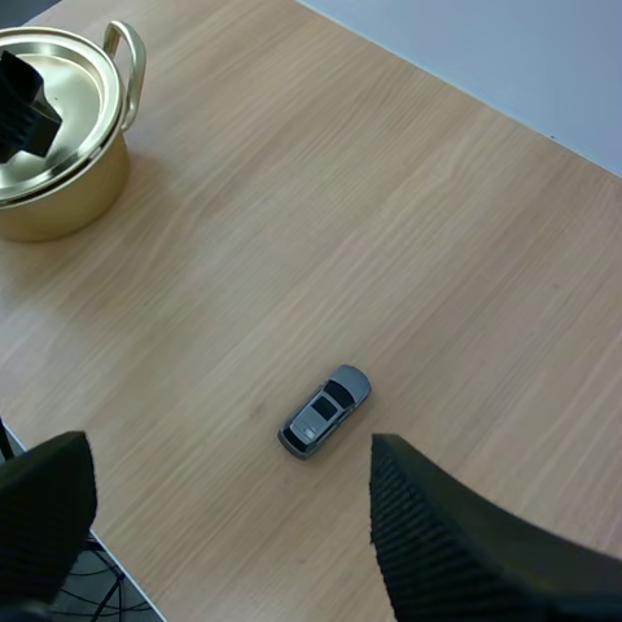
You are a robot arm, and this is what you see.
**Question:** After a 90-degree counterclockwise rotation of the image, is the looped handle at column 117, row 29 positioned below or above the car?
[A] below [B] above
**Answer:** A

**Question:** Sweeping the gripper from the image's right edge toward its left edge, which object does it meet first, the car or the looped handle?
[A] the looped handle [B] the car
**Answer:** B

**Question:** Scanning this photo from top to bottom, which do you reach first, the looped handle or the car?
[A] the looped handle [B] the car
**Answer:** A

